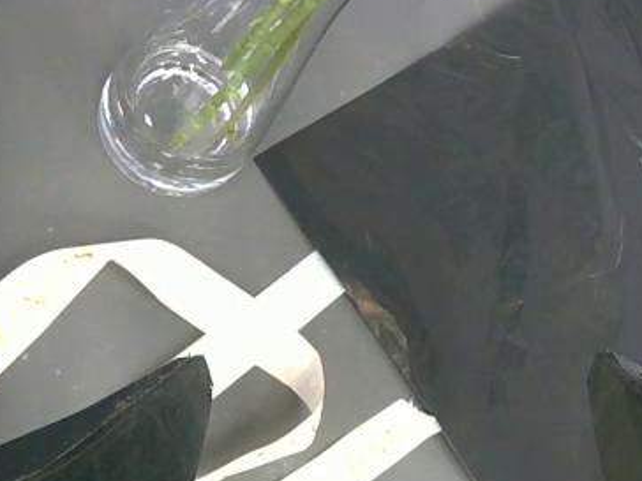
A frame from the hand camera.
1. Which side should I shove the vase near (198, 97) from, right or left, so it slides out of the frame across the closer side edge?
Right
2. Should a stitched panorama frame go on the right or left edge to reveal more space on the vase near (198, 97)'s side of the gripper?
Left
